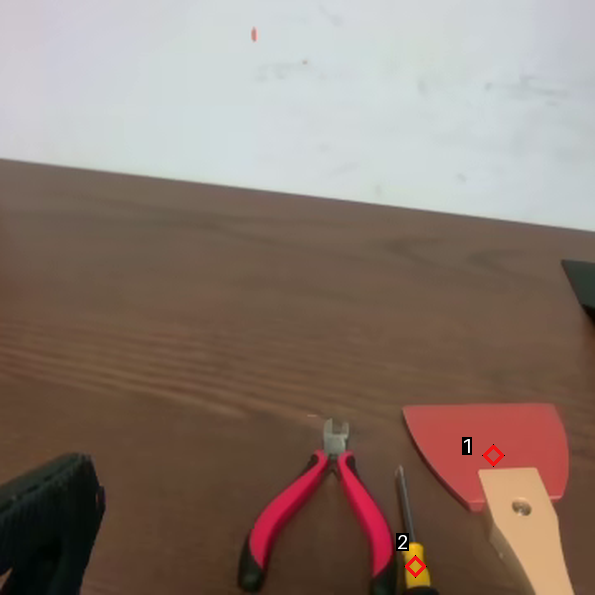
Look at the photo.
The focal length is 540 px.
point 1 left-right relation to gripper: right
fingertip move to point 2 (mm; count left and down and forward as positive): -24, 146, 95
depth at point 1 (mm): 304
